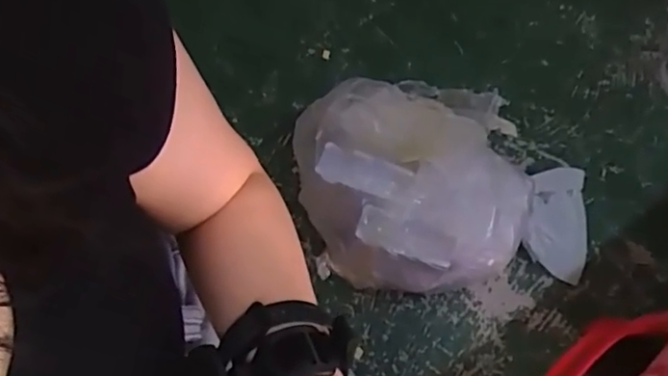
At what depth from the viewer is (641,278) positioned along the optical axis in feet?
3.893

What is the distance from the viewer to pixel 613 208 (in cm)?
124.2

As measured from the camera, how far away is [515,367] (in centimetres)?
108.5

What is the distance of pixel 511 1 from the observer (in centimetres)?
147.5

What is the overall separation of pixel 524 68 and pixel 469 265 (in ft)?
1.992

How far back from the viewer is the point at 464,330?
1134 mm

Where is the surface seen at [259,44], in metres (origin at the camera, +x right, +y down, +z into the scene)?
(-0.196, -0.376, 1.569)

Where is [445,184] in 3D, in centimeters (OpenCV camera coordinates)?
(19.0, -0.6, 102.0)

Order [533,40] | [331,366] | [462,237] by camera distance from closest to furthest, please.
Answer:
1. [331,366]
2. [462,237]
3. [533,40]

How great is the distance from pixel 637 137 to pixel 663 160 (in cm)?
7.4

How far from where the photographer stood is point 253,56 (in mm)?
1554

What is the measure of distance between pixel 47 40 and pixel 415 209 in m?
0.776

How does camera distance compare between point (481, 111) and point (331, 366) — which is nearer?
point (331, 366)

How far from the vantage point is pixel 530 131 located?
52.35 inches

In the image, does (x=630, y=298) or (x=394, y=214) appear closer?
(x=394, y=214)

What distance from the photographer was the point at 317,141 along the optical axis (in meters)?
1.077

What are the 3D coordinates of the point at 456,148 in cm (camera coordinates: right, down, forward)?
(21.9, -6.9, 106.2)

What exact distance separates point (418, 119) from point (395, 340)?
1.391ft

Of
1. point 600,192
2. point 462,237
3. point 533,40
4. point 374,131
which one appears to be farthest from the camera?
point 533,40

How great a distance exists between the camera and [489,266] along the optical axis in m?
0.996

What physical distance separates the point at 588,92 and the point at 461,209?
1.924 feet
